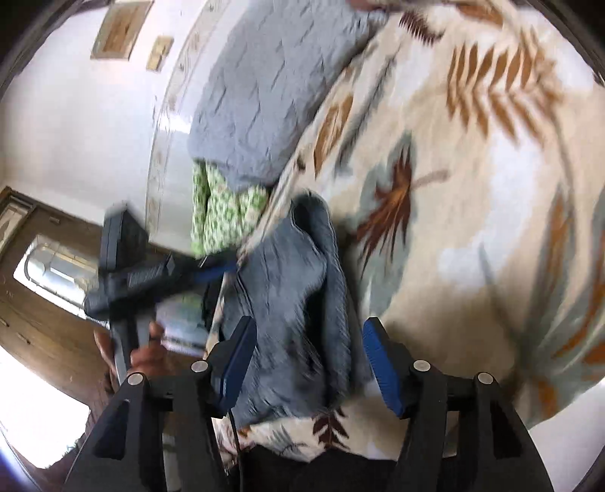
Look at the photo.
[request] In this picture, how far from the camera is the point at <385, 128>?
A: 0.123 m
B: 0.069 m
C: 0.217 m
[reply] C: 0.217 m
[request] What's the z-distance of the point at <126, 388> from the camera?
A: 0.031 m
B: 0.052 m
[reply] B: 0.052 m
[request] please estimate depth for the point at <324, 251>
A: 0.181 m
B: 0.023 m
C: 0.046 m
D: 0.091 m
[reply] A: 0.181 m
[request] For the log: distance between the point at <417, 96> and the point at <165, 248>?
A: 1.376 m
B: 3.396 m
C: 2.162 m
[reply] A: 1.376 m
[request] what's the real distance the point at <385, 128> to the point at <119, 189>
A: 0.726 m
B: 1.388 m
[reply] B: 1.388 m
